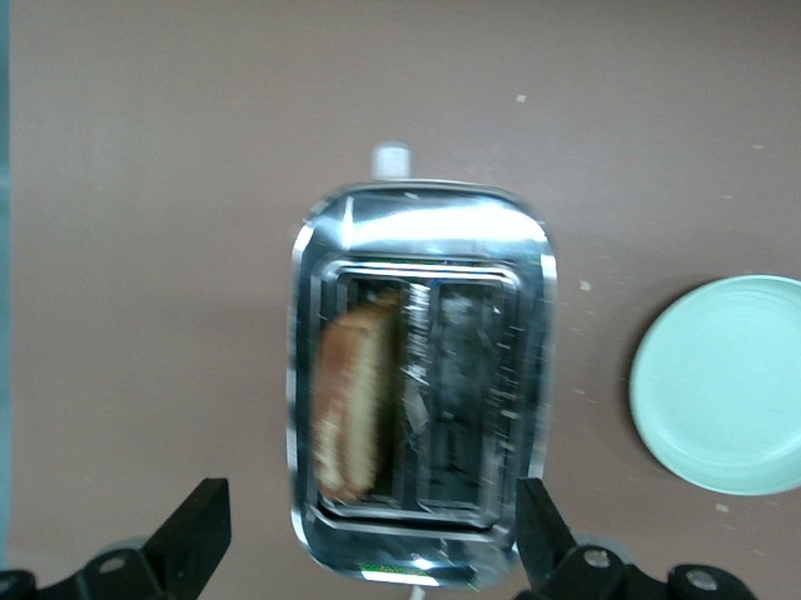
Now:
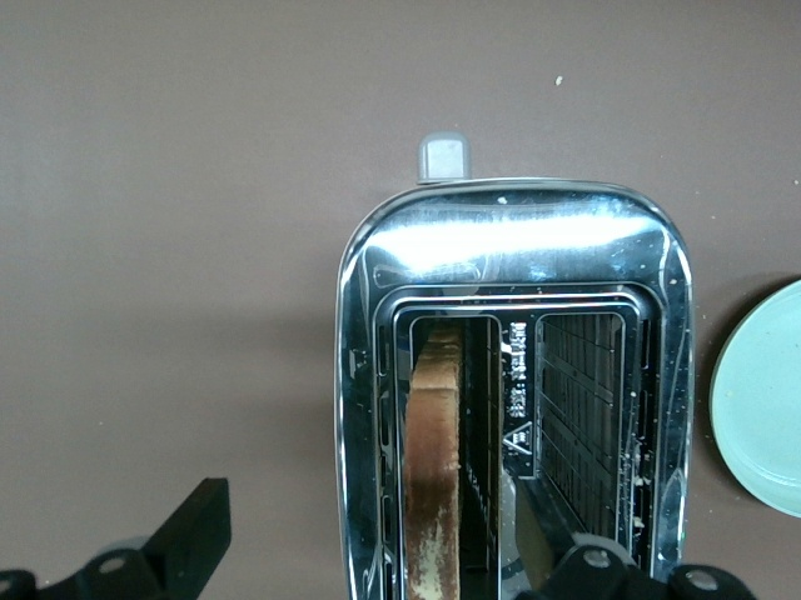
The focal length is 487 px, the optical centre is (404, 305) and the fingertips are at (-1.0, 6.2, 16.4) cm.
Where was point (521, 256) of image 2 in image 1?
[423, 237]
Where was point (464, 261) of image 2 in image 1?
[382, 238]
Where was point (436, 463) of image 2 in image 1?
[336, 369]
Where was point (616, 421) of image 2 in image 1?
[492, 366]
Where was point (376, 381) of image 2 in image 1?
[315, 320]
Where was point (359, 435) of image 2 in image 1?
[302, 359]
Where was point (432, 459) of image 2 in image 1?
[334, 367]
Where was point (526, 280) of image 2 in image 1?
[426, 254]
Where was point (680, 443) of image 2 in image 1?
[538, 386]
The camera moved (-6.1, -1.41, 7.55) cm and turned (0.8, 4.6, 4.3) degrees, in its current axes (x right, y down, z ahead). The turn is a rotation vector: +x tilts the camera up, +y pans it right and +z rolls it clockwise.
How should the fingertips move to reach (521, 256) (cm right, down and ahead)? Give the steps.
Same point in image 1: (423, 237)
Lens distortion: small
With the camera's turn undone = (423, 237) rotated by (-0.8, -4.6, -4.3) degrees = (379, 244)
Shift in x = 379 − 521 = -142 px
Pixels from centre = 379 − 404 = -25 px
Depth = (focal length × move right − pixels from centre × move ahead) ÷ shift = (487 × (-6.1) − (-25) × 7.55) ÷ (-142) = (-2970.7 − (-188.75)) ÷ (-142) = -2781.95 ÷ (-142) = 19.6 cm
Right of the camera = (x − centre x) × depth ÷ focal length = (521 − 404) × 19.6 ÷ 487 = 4.7 cm
Down from the camera = (y − centre y) × depth ÷ focal length = (256 − 305) × 19.6 ÷ 487 = -2.0 cm
From the fingertips = (right, down, depth) − fingertips = (4.7, -2.0, 19.6) − (-1.0, 6.2, 16.4) = (5.7, -8.2, 3.2) cm
Between the fingers? no
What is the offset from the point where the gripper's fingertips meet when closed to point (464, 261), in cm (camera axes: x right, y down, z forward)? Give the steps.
Same point in image 1: (382, 238)
Lens distortion: small
With the camera's turn undone = (382, 238) rotated by (-0.8, -4.6, -4.3) degrees = (338, 248)
Shift in x = 338 − 464 = -126 px
Pixels from centre = 338 − 404 = -66 px
Depth = (focal length × move right − pixels from centre × move ahead) ÷ shift = (487 × (-6.1) − (-66) × 7.55) ÷ (-126) = (-2970.7 − (-498.3)) ÷ (-126) = -2472.4 ÷ (-126) = 19.6 cm
Right of the camera = (x − centre x) × depth ÷ focal length = (464 − 404) × 19.6 ÷ 487 = 2.4 cm
Down from the camera = (y − centre y) × depth ÷ focal length = (261 − 305) × 19.6 ÷ 487 = -1.8 cm
From the fingertips = (right, down, depth) − fingertips = (2.4, -1.8, 19.6) − (-1.0, 6.2, 16.4) = (3.4, -8.0, 3.2) cm
Between the fingers? no
